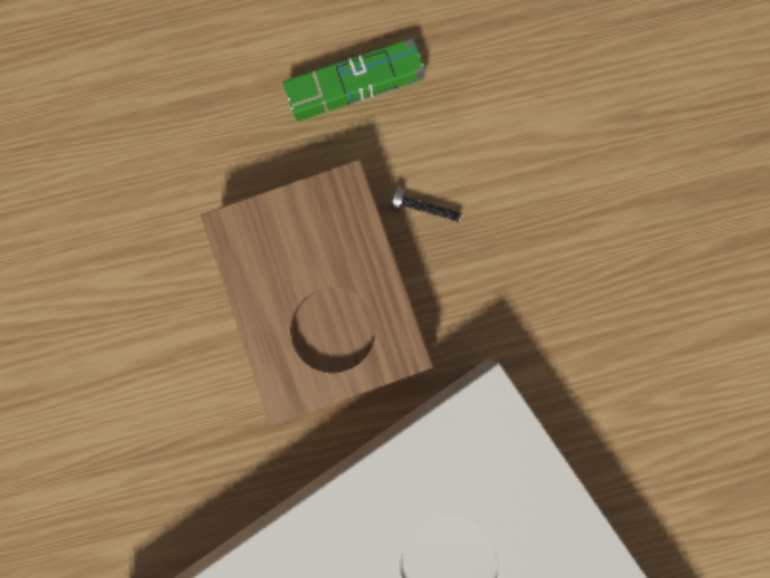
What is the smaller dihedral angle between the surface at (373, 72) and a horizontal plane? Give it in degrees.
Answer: 1°
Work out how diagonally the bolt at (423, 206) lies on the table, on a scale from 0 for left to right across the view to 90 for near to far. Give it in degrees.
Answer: 16°
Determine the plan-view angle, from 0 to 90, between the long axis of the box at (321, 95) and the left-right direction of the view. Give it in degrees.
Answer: 19°
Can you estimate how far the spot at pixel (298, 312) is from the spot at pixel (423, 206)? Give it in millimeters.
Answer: 63 mm
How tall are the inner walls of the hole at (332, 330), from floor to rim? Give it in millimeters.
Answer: 8 mm
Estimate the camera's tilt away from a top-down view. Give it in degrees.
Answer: 2°
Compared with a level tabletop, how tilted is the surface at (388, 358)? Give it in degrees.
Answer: 0°
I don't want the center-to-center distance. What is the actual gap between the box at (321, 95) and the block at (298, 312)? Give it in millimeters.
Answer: 28 mm
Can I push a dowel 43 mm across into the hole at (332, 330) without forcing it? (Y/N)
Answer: N
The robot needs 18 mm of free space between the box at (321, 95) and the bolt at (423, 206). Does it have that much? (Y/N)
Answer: Y
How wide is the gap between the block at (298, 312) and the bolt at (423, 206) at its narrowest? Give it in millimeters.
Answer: 5 mm
